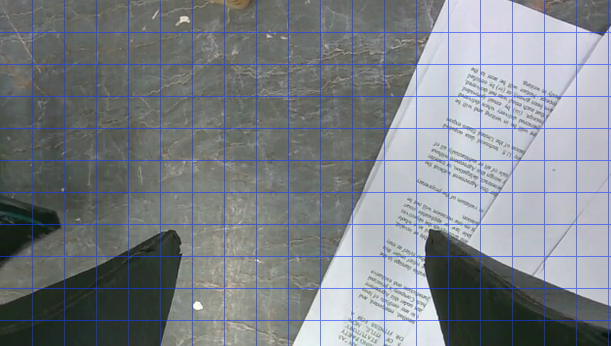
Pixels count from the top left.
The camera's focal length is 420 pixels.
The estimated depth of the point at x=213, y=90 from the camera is 299 mm.
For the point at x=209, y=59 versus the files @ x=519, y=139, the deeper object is the point at x=209, y=59.
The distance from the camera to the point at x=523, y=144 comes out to 259 mm.
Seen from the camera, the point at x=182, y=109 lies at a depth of 303 mm.
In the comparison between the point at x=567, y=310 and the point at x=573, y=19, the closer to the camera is the point at x=567, y=310.
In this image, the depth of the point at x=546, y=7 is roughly 263 mm.
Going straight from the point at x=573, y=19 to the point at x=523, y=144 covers 82 mm.
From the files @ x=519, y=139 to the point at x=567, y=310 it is 206 mm.
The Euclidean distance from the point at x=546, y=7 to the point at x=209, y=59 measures 220 mm.
